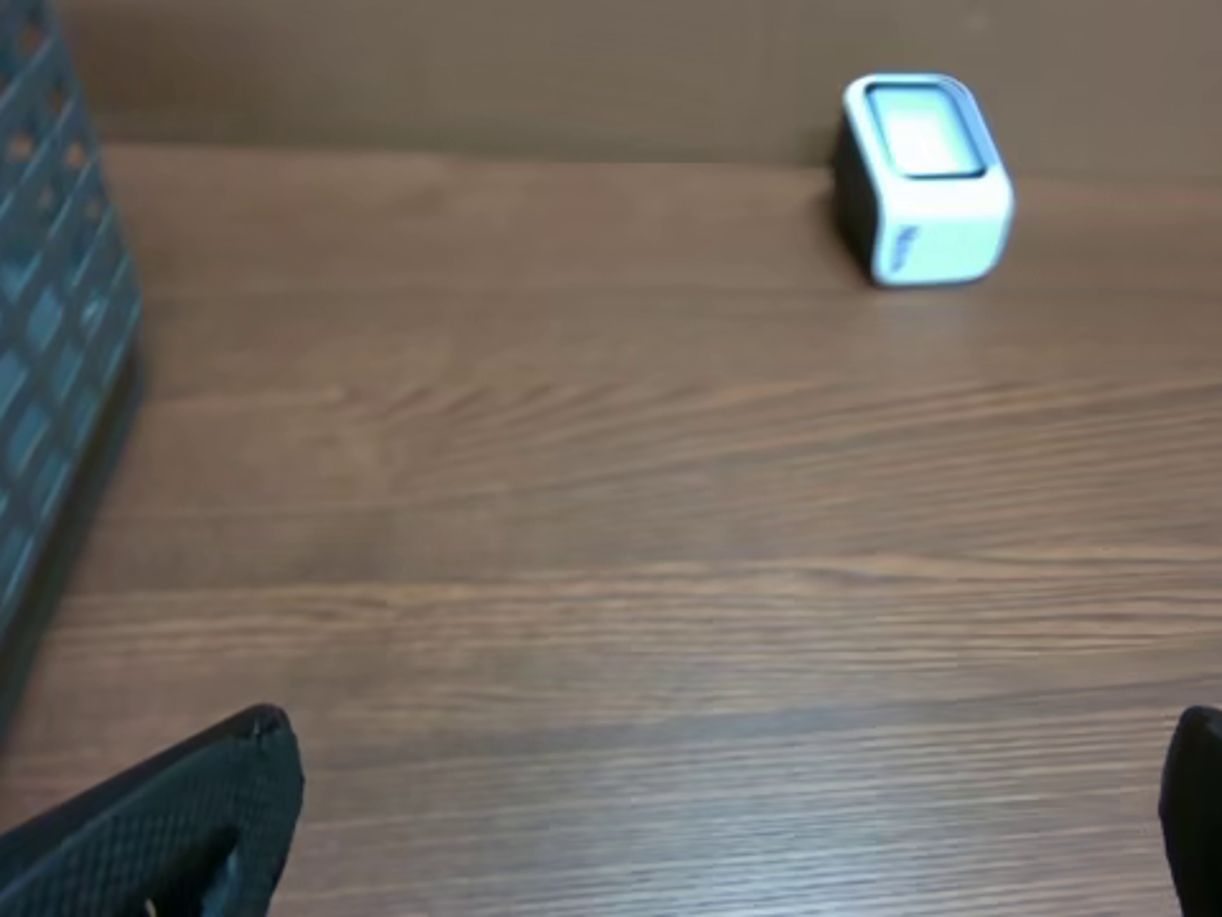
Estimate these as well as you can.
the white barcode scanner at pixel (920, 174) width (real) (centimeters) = 11
